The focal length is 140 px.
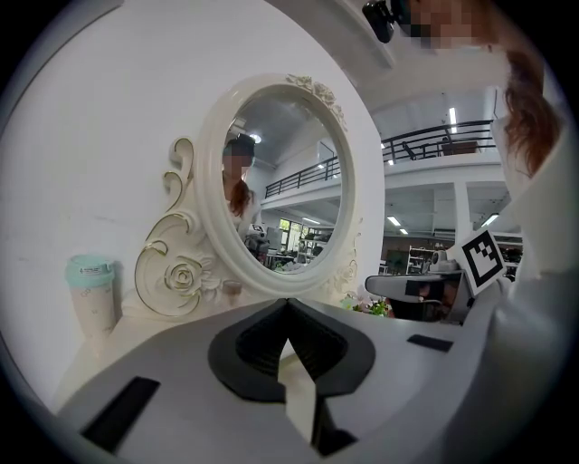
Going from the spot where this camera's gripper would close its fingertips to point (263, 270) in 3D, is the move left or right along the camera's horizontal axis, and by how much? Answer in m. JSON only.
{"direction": "left", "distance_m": 0.058}

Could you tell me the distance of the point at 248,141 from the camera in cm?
26.5

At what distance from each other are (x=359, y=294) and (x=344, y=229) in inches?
9.22

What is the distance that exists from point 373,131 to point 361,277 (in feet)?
3.293

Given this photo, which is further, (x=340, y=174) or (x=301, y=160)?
(x=340, y=174)

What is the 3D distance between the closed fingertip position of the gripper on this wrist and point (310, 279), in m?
0.261

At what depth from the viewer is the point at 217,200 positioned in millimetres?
212

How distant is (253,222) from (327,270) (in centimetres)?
26.8

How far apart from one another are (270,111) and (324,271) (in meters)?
0.477

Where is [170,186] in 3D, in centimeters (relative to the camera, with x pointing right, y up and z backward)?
(-18.8, 7.4, -17.2)

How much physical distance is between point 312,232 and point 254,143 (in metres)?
0.284

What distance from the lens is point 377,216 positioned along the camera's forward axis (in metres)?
0.728

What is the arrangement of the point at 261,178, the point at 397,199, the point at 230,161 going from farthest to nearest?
1. the point at 397,199
2. the point at 261,178
3. the point at 230,161

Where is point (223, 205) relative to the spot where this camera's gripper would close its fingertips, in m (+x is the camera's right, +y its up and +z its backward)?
(-0.119, 0.100, -0.108)

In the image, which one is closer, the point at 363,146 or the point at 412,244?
the point at 363,146

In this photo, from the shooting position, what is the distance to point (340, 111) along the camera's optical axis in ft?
1.340

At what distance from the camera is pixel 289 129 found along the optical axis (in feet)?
1.106

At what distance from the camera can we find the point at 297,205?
0.368 metres

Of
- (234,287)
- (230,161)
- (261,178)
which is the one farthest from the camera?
(261,178)

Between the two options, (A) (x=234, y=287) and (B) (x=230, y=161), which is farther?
(B) (x=230, y=161)

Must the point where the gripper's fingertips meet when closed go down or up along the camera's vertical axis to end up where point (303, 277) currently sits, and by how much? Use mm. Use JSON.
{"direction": "down", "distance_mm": 64}

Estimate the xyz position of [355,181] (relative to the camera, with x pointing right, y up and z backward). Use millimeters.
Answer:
(266, 200, -487)

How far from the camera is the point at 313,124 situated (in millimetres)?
394

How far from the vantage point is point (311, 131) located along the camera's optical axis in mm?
392

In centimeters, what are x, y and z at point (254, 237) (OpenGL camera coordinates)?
(-7.1, -1.1, -28.5)

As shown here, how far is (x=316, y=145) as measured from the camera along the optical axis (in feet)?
1.340

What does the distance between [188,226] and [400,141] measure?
4.003 meters
